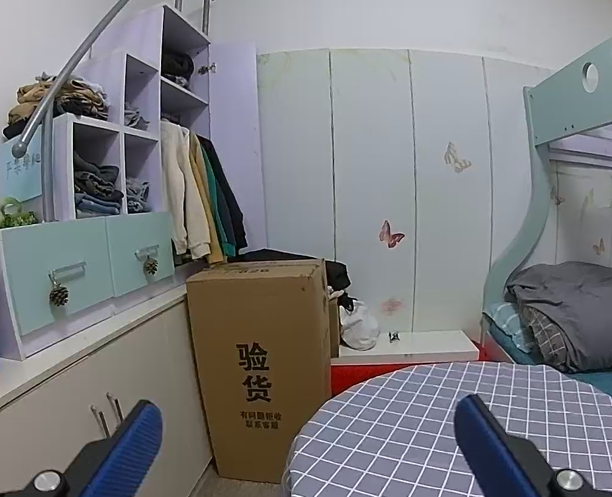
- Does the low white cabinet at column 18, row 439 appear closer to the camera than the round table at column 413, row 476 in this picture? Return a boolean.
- false
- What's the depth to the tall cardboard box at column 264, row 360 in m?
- roughly 1.20 m
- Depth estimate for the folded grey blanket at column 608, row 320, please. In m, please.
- roughly 1.05 m
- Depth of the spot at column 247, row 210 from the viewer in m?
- roughly 1.81 m
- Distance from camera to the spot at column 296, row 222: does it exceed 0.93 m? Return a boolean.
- true
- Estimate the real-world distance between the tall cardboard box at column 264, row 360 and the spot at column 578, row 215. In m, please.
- roughly 1.76 m
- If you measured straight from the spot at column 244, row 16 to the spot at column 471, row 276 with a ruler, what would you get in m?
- roughly 1.86 m
